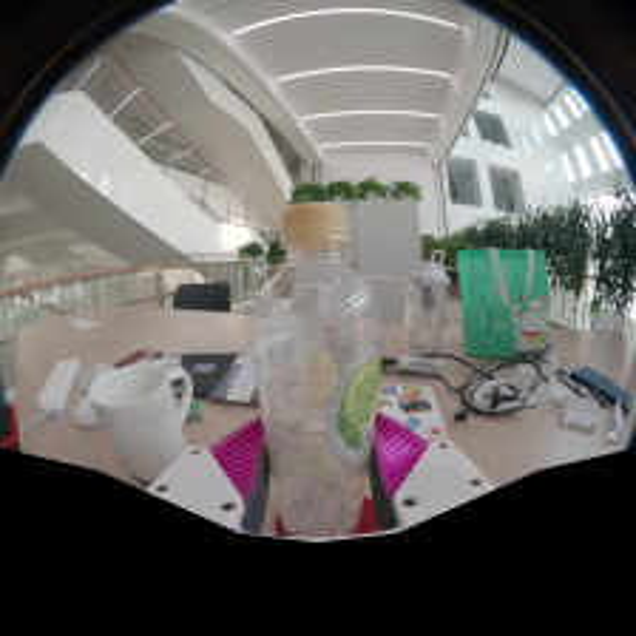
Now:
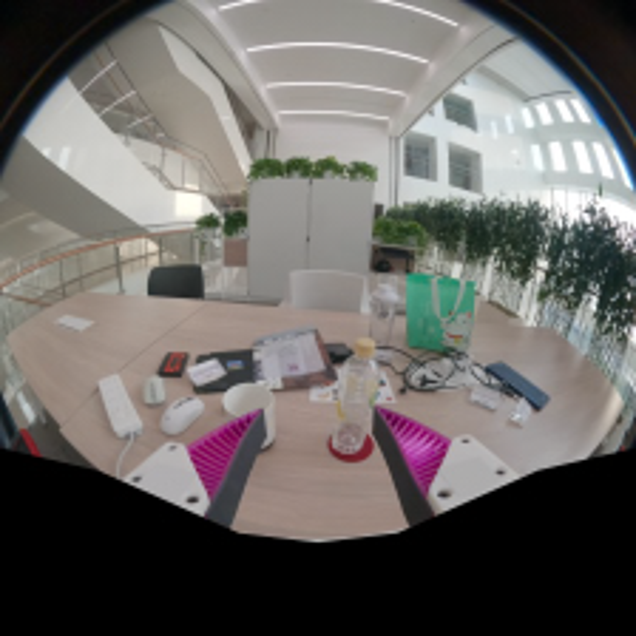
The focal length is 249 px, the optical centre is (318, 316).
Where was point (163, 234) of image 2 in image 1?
[207, 264]
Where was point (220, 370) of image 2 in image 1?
[180, 370]
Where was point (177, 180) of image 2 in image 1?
[222, 212]
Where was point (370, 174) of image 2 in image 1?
[414, 193]
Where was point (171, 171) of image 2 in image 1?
[215, 203]
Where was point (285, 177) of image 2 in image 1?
[327, 201]
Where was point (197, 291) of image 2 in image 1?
[224, 307]
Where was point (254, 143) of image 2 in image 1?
[299, 178]
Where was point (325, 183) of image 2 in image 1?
[368, 204]
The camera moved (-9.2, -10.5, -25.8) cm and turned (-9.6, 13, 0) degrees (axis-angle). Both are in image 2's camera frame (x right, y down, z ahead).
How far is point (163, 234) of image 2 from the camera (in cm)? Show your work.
Same point in image 1: (207, 264)
Lens distortion: too large to triangulate
Estimated depth ≈ 382.2 cm
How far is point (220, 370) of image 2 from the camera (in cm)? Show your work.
Same point in image 1: (180, 370)
Lens distortion: too large to triangulate
Estimated depth ≈ 59.9 cm
